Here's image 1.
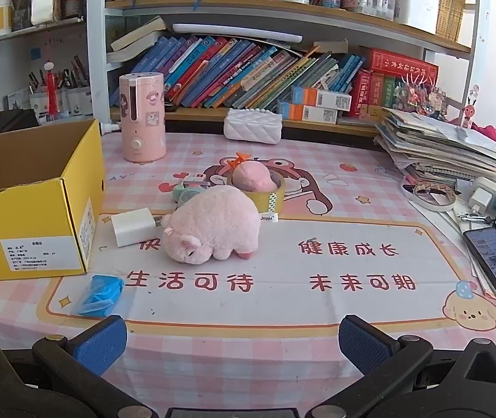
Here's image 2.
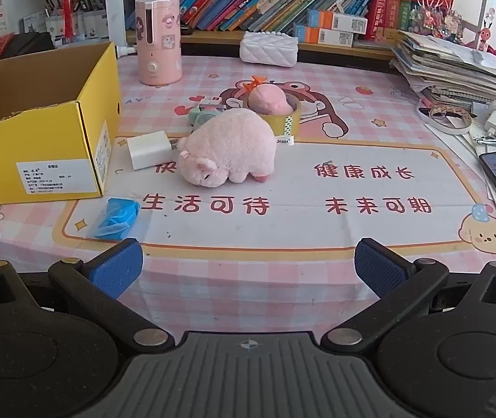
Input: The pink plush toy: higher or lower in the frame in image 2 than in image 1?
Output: higher
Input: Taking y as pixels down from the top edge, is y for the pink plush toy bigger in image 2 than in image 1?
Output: no
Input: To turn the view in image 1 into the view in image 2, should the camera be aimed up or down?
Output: down
